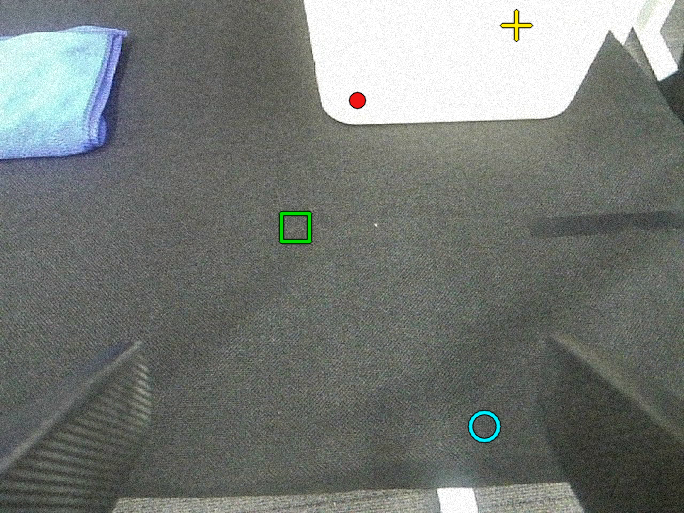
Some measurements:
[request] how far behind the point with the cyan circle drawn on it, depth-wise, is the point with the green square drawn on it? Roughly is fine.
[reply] 76 mm
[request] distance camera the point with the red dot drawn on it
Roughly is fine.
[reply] 460 mm
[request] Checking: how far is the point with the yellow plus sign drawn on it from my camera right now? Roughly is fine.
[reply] 400 mm
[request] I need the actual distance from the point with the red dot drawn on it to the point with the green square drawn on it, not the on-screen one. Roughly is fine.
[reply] 107 mm
